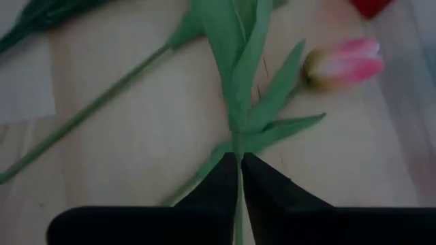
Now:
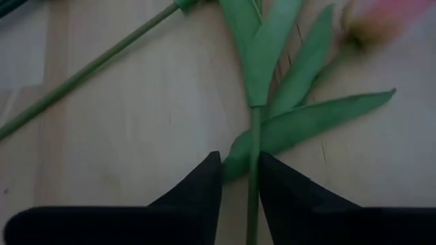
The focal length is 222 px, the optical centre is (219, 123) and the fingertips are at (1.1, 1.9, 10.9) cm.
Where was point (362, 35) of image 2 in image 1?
[316, 79]
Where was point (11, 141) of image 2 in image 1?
[37, 163]
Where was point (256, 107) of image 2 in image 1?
[240, 133]
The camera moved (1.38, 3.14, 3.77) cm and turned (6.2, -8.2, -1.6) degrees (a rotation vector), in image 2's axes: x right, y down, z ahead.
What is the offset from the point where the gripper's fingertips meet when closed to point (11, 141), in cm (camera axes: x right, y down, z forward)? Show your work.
In image 1: (37, 163)
Lens distortion: small
Corrected for the turn = (37, 163) rotated by (-6.2, 8.2, 1.6) degrees = (80, 179)
Parallax in x = 80 - 11 = 69 px
Pixels from centre = 80 - 219 = -139 px
Depth = (focal length × move right - pixels from centre × move ahead) / parallax = (222 × 1.38 - (-139) × 3.77) / 69 = (306.36 - (-524.03)) / 69 = 830.39 / 69 = 12.0 cm
Right of the camera ≈ -11.4 cm
Down from the camera ≈ 1.0 cm
Offset = (right, down, depth) - fingertips = (-11.4, 1.0, 12.0) - (1.1, 1.9, 10.9) = (-12.5, -0.9, 1.1) cm
Would closing now pinch that exact spot? no
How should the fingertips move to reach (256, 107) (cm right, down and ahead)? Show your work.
In image 1: (240, 133)
Lens distortion: small
Corrected for the turn = (240, 133) rotated by (-6.2, 8.2, 1.6) degrees = (273, 159)
Parallax in y = 159 - 107 = 52 px
Pixels from centre = 159 - 123 = 36 px
Depth = (focal length × move down - pixels from centre × move ahead) / parallax = (222 × 3.14 - 36 × 3.77) / 52 = (697.08 - 135.72) / 52 = 561.36 / 52 = 10.8 cm
Right of the camera = (x - centre x) × depth / focal length = (256 - 219) × 10.8 / 222 = 1.8 cm
Down from the camera = (y - centre y) × depth / focal length = (107 - 123) × 10.8 / 222 = -0.8 cm
Offset = (right, down, depth) - fingertips = (1.8, -0.8, 10.8) - (1.1, 1.9, 10.9) = (0.7, -2.7, -0.1) cm
Would closing now pinch that exact spot? no
